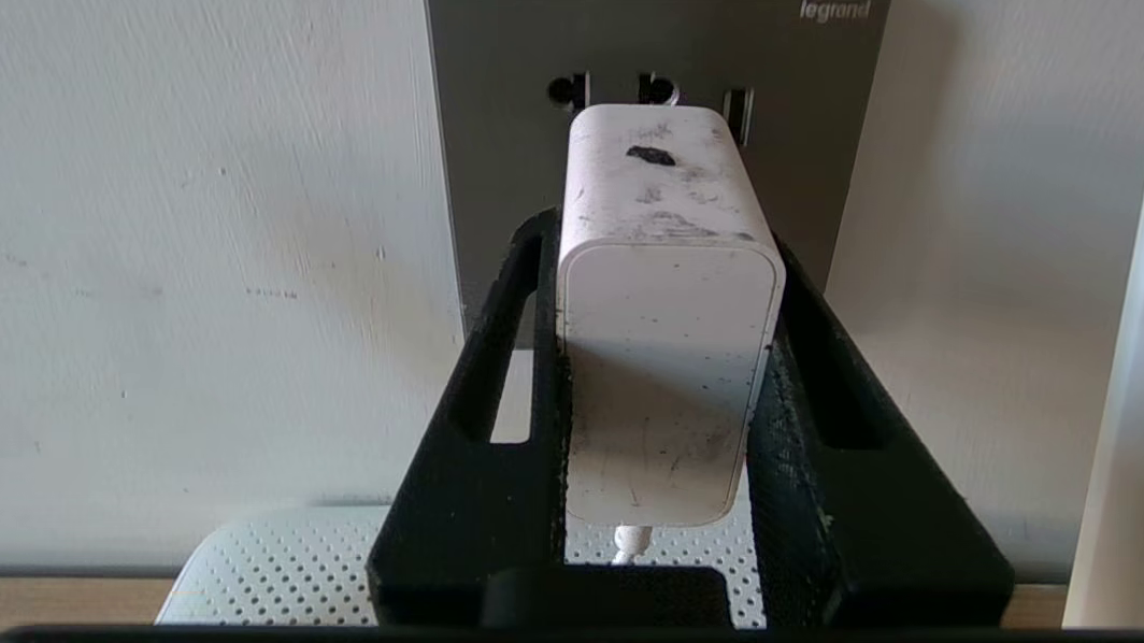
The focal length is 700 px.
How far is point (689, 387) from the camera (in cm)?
10.3
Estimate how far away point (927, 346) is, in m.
0.20
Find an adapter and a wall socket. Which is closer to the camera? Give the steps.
Adapter: at (666, 343), depth ≈ 9.9 cm
Wall socket: at (500, 117), depth ≈ 15.7 cm
Comparison: 9.9 < 15.7
Closer: adapter
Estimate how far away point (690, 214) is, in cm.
9.8
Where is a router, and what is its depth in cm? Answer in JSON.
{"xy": [274, 567], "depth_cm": 20.7}
